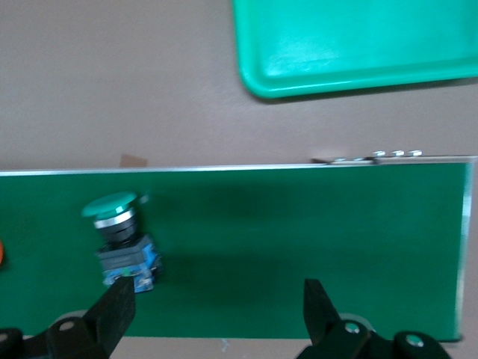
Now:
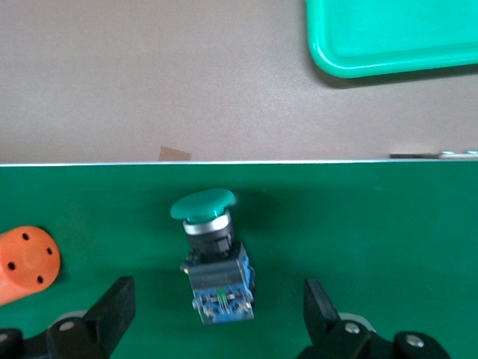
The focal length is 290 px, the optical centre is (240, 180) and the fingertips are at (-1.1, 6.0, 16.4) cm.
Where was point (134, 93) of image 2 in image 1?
[98, 108]
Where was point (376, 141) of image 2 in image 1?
[299, 148]
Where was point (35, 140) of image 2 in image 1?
[9, 150]
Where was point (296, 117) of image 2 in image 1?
[235, 128]
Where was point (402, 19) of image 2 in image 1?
[317, 48]
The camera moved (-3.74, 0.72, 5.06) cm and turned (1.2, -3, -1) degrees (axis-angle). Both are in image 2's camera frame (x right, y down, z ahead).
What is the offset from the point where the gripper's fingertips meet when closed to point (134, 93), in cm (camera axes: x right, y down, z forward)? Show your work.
Same point in image 1: (98, 108)
Lens distortion: small
With the camera's turn undone = (98, 108) rotated by (-1.2, 3, 1) degrees = (118, 114)
Parallax in y = 114 - 93 = 21 px
Pixels from centre = 114 - 180 = -66 px
Depth = (focal length * move down - pixels from centre * move ahead) / parallax = (290 * 0.72 - (-66) * 5.06) / 21 = (208.8 - (-333.96)) / 21 = 542.76 / 21 = 25.8 cm
Right of the camera = (x - centre x) * depth / focal length = (134 - 240) * 25.8 / 290 = -9.4 cm
Down from the camera = (y - centre y) * depth / focal length = (93 - 180) * 25.8 / 290 = -7.7 cm
Offset = (right, down, depth) - fingertips = (-9.4, -7.7, 25.8) - (-1.1, 6.0, 16.4) = (-8.3, -13.7, 9.4) cm
Is that point where the fingertips would close? no
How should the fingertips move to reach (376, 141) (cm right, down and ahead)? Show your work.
Same point in image 1: (299, 148)
Lens distortion: small
With the camera's turn undone = (299, 148) rotated by (-1.2, 3, 1) degrees = (315, 155)
Parallax in x = 315 - 376 = -61 px
Pixels from centre = 315 - 240 = 75 px
Depth = (focal length * move right - pixels from centre * move ahead) / parallax = (290 * (-3.74) - 75 * 5.06) / (-61) = (-1084.6 - 379.5) / (-61) = -1464.1 / (-61) = 24.0 cm
Right of the camera = (x - centre x) * depth / focal length = (376 - 240) * 24.0 / 290 = 11.3 cm
Down from the camera = (y - centre y) * depth / focal length = (141 - 180) * 24.0 / 290 = -3.2 cm
Offset = (right, down, depth) - fingertips = (11.3, -3.2, 24.0) - (-1.1, 6.0, 16.4) = (12.4, -9.2, 7.6) cm
Is that point where the fingertips would close? no
